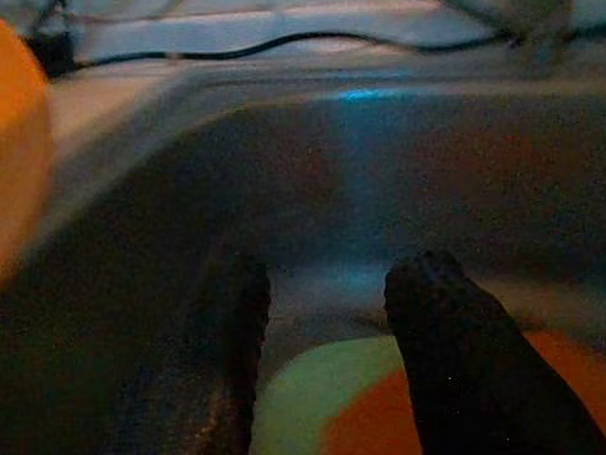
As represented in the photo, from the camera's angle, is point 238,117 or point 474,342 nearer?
point 474,342

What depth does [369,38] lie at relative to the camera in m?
0.40

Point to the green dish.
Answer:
(297,412)

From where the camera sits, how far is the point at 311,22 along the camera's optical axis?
410mm

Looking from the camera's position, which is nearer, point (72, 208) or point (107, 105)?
point (72, 208)

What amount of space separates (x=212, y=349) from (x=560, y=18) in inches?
12.77

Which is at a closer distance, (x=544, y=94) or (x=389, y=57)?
(x=544, y=94)

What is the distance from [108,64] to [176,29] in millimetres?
67

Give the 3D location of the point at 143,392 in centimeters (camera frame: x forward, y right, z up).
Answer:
(6.1, -2.0, -2.0)

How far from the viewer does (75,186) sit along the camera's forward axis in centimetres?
24.0

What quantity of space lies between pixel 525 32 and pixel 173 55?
0.904ft

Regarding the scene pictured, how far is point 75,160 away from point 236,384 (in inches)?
9.36

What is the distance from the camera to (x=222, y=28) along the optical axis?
1.407ft

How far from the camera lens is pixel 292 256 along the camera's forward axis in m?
0.38

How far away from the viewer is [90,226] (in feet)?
0.76

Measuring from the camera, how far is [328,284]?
0.39 m

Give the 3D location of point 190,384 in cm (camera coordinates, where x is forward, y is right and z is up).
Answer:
(6.1, -1.4, -1.9)

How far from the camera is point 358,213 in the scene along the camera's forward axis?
1.221 ft
